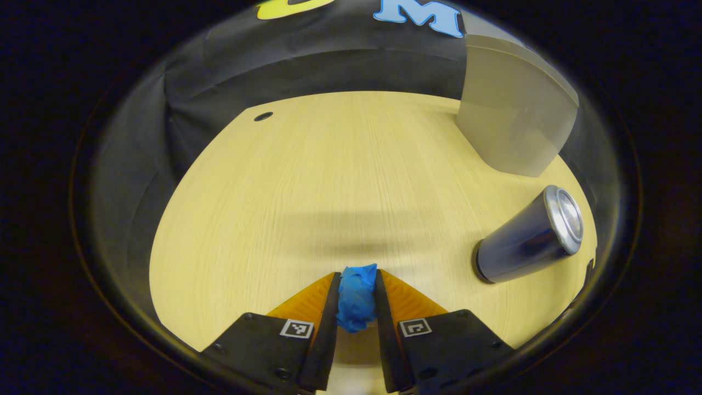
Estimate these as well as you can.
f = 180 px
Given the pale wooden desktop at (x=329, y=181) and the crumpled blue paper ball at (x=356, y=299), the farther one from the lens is the pale wooden desktop.
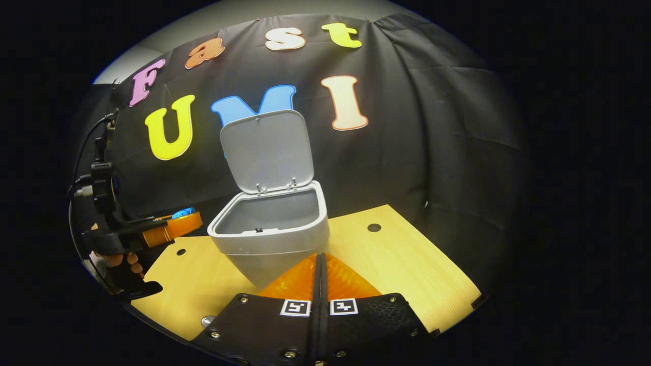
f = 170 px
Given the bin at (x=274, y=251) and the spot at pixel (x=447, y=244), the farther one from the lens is the spot at pixel (x=447, y=244).
